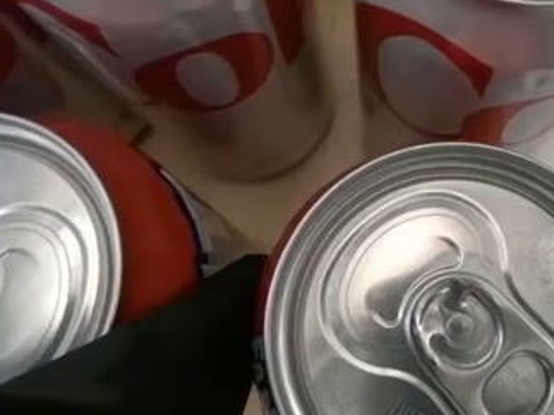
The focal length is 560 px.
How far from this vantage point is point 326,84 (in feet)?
0.629

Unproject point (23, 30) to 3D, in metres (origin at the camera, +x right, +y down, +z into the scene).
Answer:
(-0.062, -0.045, 0.149)

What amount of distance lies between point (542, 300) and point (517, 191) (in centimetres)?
1.7

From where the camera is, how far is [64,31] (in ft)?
0.386

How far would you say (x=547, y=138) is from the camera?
24.3cm

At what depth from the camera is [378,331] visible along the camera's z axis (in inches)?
3.10

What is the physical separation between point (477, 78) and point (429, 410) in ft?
0.199

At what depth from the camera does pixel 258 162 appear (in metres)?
0.193

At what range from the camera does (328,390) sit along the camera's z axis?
0.256 feet

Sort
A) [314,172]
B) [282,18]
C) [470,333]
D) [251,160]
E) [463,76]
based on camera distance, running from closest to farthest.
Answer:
[470,333] < [463,76] < [282,18] < [251,160] < [314,172]

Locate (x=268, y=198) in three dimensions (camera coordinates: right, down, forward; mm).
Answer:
(-2, -4, 213)

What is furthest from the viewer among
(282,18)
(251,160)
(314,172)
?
(314,172)

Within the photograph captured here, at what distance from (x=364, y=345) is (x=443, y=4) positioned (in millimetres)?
58

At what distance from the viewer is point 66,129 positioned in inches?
4.02

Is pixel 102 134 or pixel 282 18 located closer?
pixel 102 134

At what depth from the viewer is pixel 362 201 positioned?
0.084 metres

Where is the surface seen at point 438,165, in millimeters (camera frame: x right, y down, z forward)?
(25, -7, 84)

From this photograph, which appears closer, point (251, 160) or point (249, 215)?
point (251, 160)

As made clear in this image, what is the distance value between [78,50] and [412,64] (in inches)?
2.82

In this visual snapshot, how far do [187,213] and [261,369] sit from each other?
0.042 metres

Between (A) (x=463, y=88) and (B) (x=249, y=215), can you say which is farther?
(B) (x=249, y=215)

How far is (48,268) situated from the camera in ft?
0.293

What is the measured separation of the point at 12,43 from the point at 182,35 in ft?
0.193
